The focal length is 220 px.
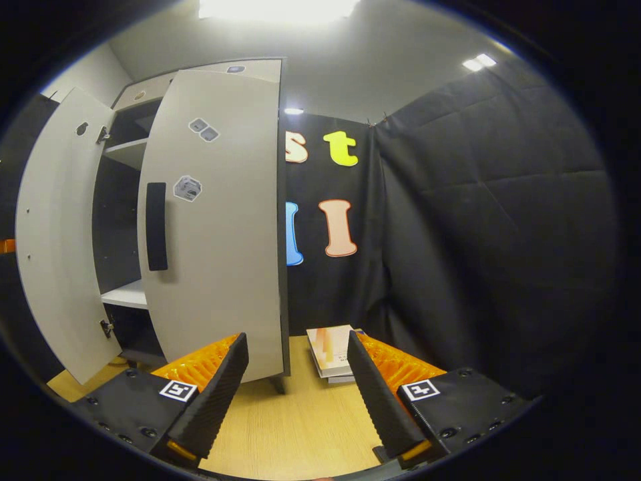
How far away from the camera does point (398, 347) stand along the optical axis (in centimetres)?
92.5

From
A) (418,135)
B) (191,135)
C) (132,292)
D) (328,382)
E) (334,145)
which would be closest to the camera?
(191,135)

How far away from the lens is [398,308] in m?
0.971

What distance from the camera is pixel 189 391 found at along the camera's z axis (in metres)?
0.053

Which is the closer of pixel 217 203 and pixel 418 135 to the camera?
pixel 217 203

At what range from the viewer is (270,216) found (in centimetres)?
38.5

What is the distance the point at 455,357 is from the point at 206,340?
89.6 cm

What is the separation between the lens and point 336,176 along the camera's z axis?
3.415 ft

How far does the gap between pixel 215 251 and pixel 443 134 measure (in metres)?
0.973

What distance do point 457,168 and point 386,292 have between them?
29.70 inches

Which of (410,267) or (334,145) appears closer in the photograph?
(410,267)

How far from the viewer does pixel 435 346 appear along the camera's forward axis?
72.9 cm

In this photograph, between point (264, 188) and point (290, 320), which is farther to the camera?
point (290, 320)

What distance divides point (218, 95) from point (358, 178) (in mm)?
881

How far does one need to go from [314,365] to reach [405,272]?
0.615m

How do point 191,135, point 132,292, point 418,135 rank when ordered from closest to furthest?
1. point 191,135
2. point 132,292
3. point 418,135

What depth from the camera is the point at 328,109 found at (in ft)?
3.692

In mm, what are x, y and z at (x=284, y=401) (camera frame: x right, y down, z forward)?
(-85, 520, 434)

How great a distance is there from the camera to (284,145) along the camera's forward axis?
385 millimetres

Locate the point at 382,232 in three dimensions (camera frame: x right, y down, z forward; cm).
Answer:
(32.8, -4.7, 109.5)

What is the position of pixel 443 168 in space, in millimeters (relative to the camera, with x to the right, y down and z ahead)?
(521, -336, 735)

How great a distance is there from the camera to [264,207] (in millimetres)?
380

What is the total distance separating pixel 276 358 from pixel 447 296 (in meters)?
0.697
